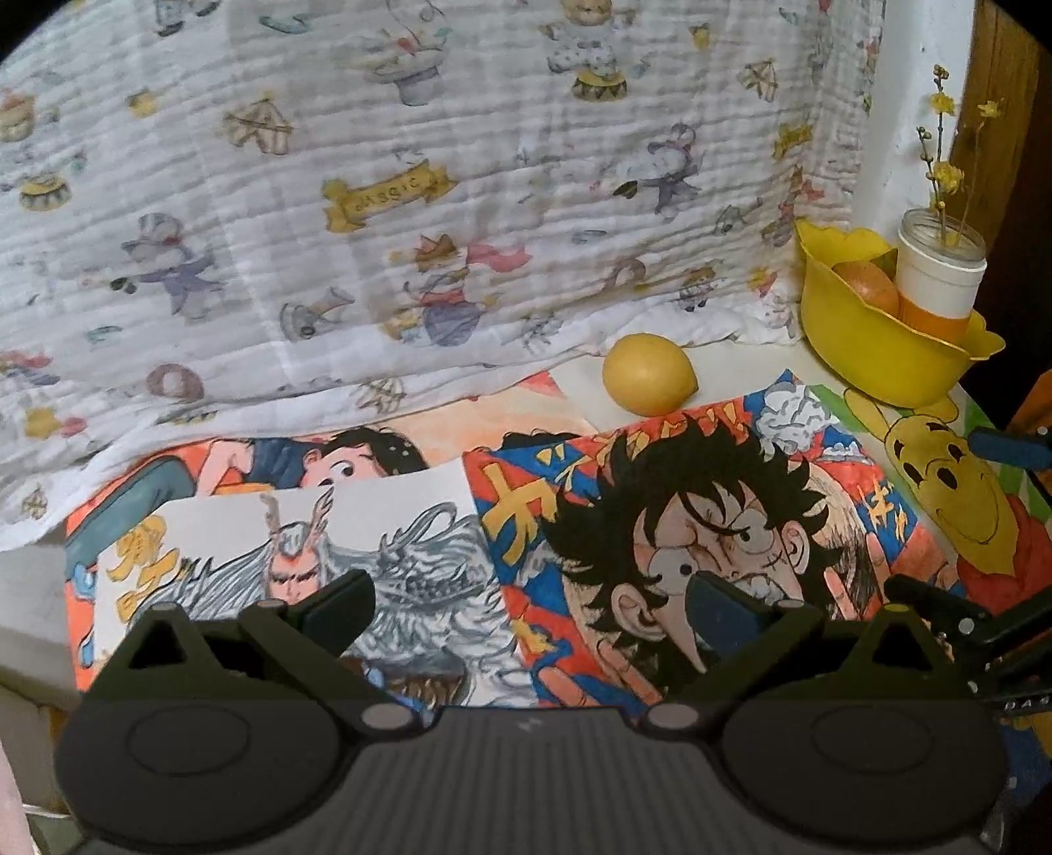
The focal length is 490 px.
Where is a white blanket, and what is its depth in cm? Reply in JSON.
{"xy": [359, 209], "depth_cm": 22.3}
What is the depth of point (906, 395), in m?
0.32
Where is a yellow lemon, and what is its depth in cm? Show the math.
Pixel: (648, 375)
Edge pixels: (615, 342), (680, 407)
Span in pixels = sqrt((680 - 615)**2 + (407 - 342)**2) = 92 px
True span ~ 6.0 cm
Distance = focal length * true span / span in pixels = 490 * 6.0 / 92 = 32.0 cm
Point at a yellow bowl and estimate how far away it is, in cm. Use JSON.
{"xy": [900, 366], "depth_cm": 30.1}
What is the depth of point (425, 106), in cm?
19.6
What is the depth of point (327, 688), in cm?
6.5
